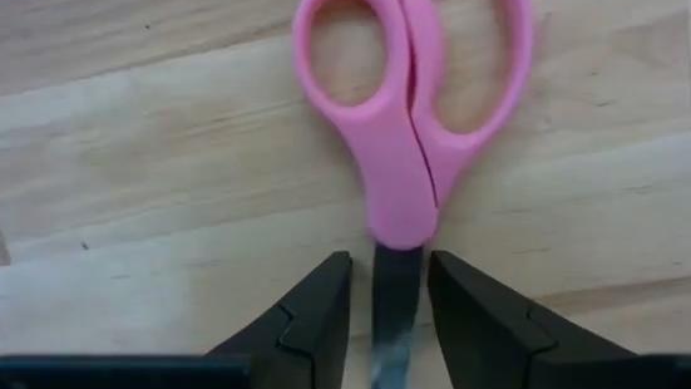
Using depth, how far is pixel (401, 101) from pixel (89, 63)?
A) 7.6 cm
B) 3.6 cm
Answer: A)
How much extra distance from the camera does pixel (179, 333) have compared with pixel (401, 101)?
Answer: 2.1 cm
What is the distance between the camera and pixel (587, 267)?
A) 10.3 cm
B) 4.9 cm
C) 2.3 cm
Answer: A)
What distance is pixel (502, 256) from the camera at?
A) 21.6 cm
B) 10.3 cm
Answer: B)
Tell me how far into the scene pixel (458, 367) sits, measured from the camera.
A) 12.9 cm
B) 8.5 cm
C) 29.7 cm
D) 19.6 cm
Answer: B)
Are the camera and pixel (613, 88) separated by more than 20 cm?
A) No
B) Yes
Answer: A)
